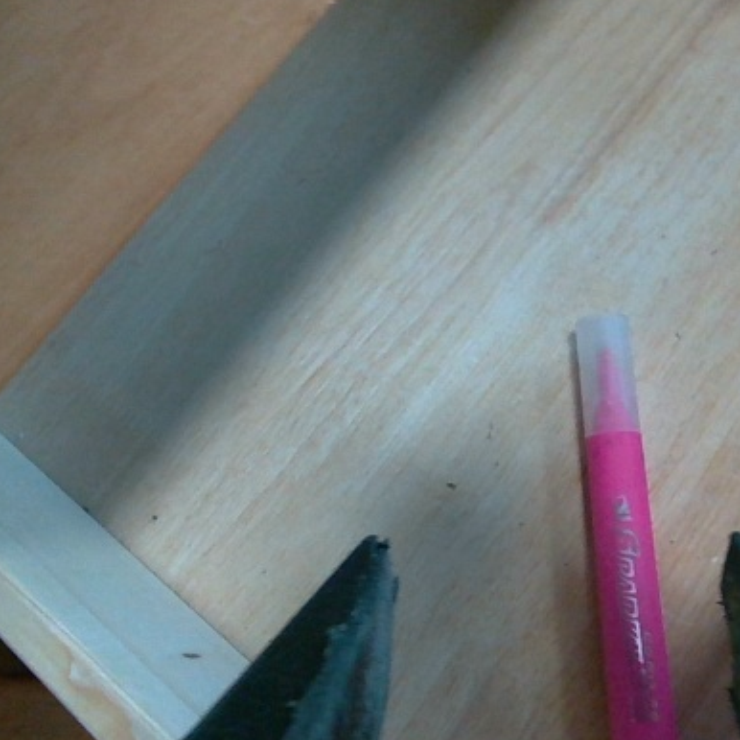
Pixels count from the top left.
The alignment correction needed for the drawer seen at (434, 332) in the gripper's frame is 0.020 meters to the left and 0.029 meters down.
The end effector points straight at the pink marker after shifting 0.032 meters to the right and 0.073 meters down.
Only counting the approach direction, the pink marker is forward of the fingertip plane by 0.066 meters.
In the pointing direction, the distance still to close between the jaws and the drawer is 0.149 meters.
